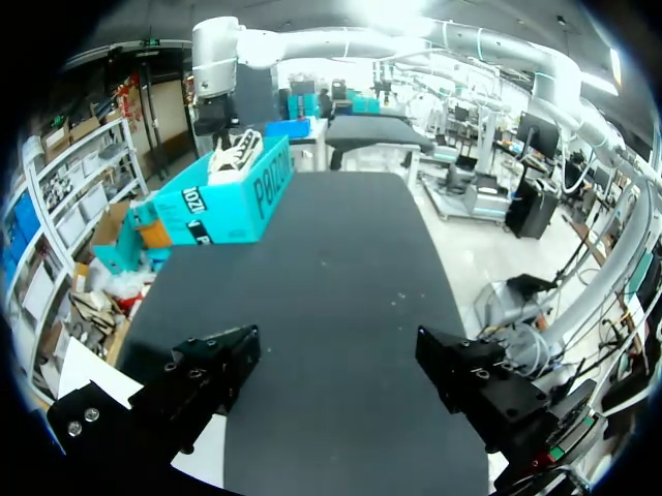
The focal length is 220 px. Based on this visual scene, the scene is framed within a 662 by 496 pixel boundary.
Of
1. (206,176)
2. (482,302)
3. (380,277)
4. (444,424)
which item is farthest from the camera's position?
(482,302)

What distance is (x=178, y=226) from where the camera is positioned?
446mm

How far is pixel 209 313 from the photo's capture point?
1.134 feet

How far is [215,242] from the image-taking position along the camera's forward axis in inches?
18.94

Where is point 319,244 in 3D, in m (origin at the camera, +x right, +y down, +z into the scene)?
(-0.039, -0.021, 0.478)

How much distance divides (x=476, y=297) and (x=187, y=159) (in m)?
3.686

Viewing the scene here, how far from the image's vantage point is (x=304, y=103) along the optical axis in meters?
1.659

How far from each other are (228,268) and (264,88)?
161.2cm

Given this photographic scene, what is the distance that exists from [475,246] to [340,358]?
1.694 metres

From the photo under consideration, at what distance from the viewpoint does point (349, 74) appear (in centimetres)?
321.7

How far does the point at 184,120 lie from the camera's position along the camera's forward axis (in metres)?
2.203

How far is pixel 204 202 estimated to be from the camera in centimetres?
40.3

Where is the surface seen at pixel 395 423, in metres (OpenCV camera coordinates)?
(0.077, 0.224, 0.218)

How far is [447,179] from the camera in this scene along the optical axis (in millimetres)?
2129

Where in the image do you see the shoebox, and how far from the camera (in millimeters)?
(222, 196), 398 millimeters

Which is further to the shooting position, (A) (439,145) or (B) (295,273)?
(A) (439,145)

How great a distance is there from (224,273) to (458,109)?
386.9 centimetres

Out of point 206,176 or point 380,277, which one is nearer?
point 380,277
